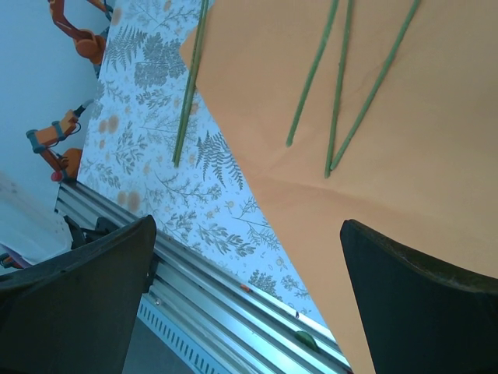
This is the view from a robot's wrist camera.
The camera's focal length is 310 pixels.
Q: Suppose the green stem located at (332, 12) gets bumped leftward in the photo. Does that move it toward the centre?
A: yes
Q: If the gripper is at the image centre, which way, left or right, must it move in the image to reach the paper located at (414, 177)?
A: right
